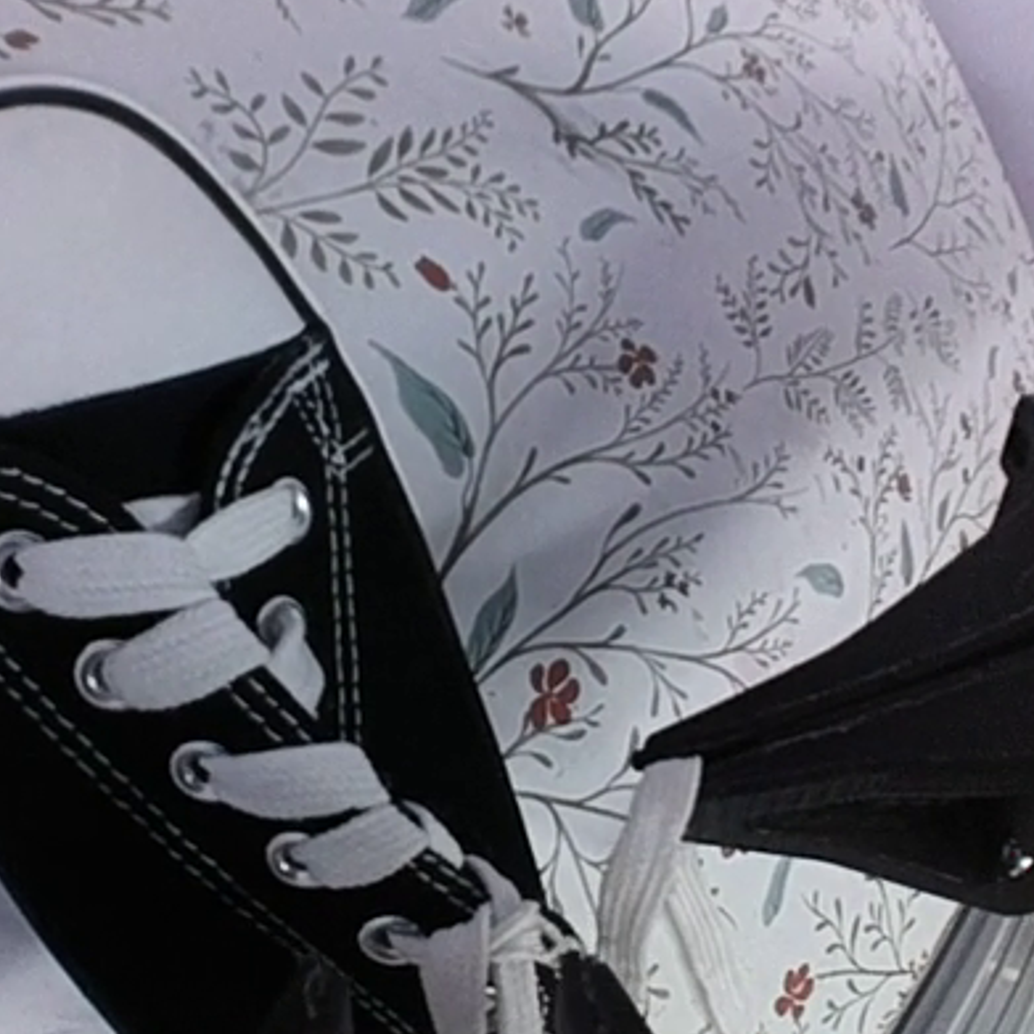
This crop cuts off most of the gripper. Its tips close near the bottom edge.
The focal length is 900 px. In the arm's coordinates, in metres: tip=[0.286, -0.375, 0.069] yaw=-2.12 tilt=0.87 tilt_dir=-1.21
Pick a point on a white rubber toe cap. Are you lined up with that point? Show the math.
White rubber toe cap: at (51, 265)
Spot straight below the gripper: (372, 964)
Gap right in the image ≈ -0.046 m
Gap up in the image ≈ 0.087 m
Image right, in the arm's axes = (cos(yaw), sin(yaw)) = (cos(-2.12), sin(-2.12)) = (-0.522, -0.853)
Image up, in the arm's axes = (-sin(yaw), cos(yaw)) = (0.853, -0.522)
Move = gap right × image right + gap up × image up = -0.046 × (-0.522, -0.853) + 0.087 × (0.853, -0.522) = (0.098, -0.006) m
Goal = tip + move = (0.286, -0.375) + (0.098, -0.006) = (0.384, -0.381) m
Distance to move = √(0.098² + (-0.006)²) = 0.098 m
Lined up (within 0.02 m)? 0.098 ≥ 0.02, so no
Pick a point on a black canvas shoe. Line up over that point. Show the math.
Black canvas shoe: at (138, 601)
Spot straight below the gripper: (372, 964)
Gap right in the image ≈ -0.032 m
Gap up in the image ≈ 0.045 m
Image right, in the arm's axes = (cos(yaw), sin(yaw)) = (cos(-2.12), sin(-2.12)) = (-0.522, -0.853)
Image up, in the arm's axes = (-sin(yaw), cos(yaw)) = (0.853, -0.522)
Move = gap right × image right + gap up × image up = -0.032 × (-0.522, -0.853) + 0.045 × (0.853, -0.522) = (0.055, 0.004) m
Goal = tip + move = (0.286, -0.375) + (0.055, 0.004) = (0.341, -0.371) m
Distance to move = √(0.055² + 0.004²) = 0.055 m
Already lined up (within 0.02 m)? 0.055 ≥ 0.02, so no
